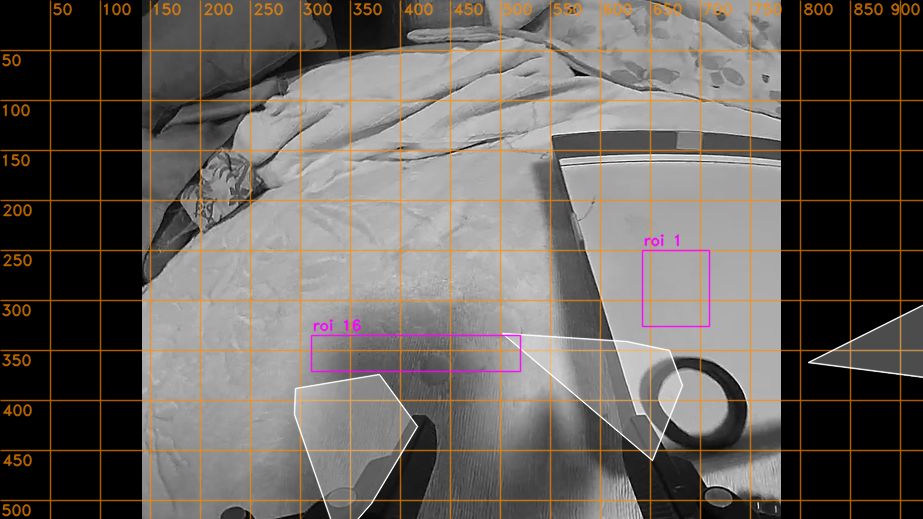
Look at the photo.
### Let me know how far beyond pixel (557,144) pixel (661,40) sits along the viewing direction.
22.9 centimeters

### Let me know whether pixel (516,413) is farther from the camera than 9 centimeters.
yes

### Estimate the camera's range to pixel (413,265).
26.0 centimeters

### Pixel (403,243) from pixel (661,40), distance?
59.7 centimeters

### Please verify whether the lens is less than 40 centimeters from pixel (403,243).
yes

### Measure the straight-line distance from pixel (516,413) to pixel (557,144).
22.5 centimeters

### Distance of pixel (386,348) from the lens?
21.3 centimeters

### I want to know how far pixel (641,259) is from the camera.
21.9 centimeters

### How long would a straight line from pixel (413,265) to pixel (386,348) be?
6.7 centimeters

